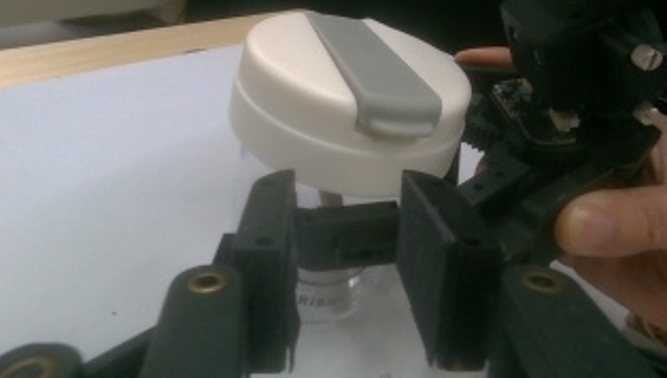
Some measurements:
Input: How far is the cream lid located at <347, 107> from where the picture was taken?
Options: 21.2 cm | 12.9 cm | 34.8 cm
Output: 12.9 cm
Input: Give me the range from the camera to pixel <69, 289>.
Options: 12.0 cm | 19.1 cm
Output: 19.1 cm
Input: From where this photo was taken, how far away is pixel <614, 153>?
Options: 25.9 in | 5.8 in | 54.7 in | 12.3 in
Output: 5.8 in
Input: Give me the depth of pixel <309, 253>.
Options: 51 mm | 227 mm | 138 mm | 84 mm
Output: 138 mm
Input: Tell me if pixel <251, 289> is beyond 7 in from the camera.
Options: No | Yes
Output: No
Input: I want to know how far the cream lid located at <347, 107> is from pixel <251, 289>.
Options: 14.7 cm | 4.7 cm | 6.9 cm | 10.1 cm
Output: 6.9 cm
